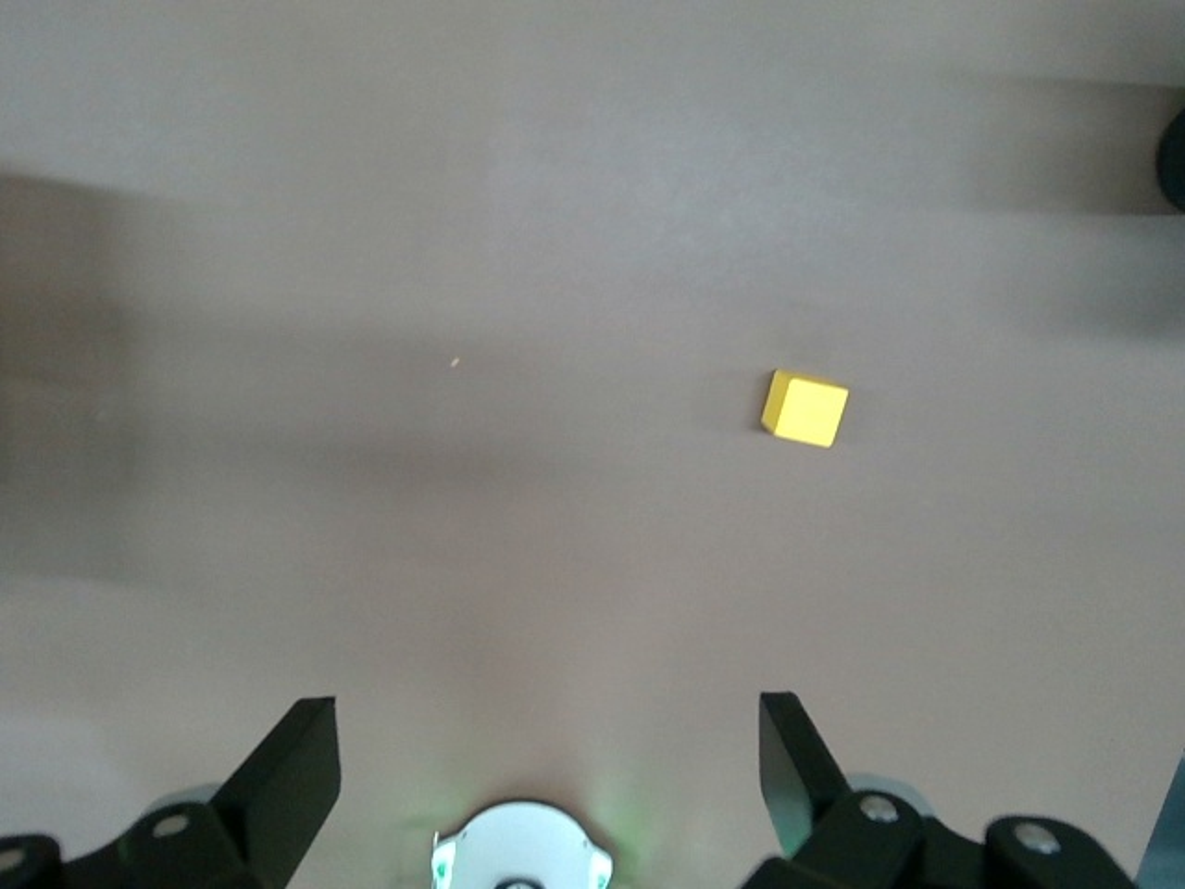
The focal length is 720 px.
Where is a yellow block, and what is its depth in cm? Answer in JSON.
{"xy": [806, 410], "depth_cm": 58.3}
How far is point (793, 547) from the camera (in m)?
0.67
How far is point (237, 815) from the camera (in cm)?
11.3
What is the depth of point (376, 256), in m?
0.59
